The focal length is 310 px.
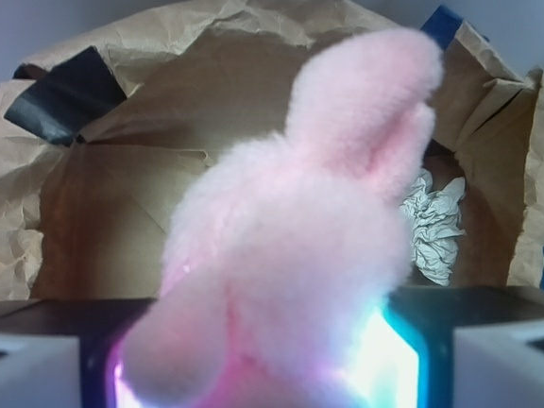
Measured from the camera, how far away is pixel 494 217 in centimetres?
17.8

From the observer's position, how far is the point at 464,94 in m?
0.14

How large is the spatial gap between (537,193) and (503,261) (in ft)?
0.25

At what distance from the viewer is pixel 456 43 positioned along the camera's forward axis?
0.409 ft

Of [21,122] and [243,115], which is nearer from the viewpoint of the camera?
[21,122]

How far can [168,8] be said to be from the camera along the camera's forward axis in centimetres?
12.1

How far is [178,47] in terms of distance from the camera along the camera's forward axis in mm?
118

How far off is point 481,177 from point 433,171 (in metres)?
0.04

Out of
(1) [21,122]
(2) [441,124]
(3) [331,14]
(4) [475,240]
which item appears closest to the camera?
(1) [21,122]

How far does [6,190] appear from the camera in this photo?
95mm

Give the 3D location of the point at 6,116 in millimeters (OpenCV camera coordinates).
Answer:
(-88, -29, 92)

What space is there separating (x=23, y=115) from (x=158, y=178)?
4.15 inches

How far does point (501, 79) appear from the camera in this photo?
11.8 centimetres

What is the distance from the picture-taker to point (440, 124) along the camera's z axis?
0.16 metres

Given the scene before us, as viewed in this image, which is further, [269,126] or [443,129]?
[269,126]

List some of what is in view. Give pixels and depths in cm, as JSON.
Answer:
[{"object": "crumpled white paper ball", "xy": [434, 226], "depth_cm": 18.4}, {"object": "brown paper basin", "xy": [106, 213], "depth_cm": 19.1}, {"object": "pink bunny", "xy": [296, 261], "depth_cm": 6.4}]

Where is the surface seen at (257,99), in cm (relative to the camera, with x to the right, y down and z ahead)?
(-0.9, -6.8, 20.3)

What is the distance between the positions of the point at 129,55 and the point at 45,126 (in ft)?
0.13
